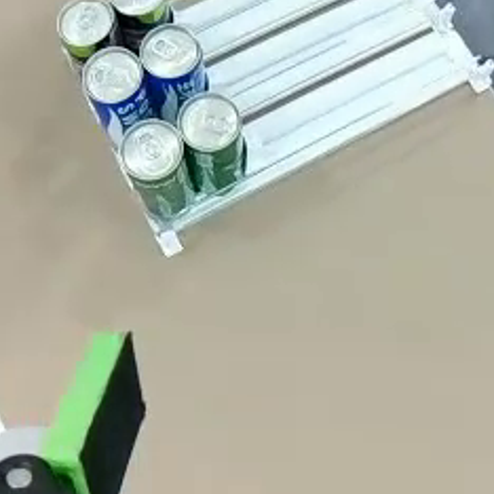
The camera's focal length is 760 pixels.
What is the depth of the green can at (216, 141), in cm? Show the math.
Actual size ≈ 4.6 cm
Edges: (186, 149), (241, 136)
Size in the image = √((241 - 186)² + (149 - 136)²) = 57 px
Depth = focal length × actual size / size in the image = 760 × 4.6 / 57 = 61.3 cm
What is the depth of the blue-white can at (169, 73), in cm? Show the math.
Actual size ≈ 4.8 cm
Edges: (148, 79), (203, 64)
Size in the image = √((203 - 148)² + (79 - 64)²) = 57 px
Depth = focal length × actual size / size in the image = 760 × 4.8 / 57 = 64.0 cm
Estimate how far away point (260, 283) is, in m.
0.70
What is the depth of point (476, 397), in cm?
67.8
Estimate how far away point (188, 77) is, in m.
0.63
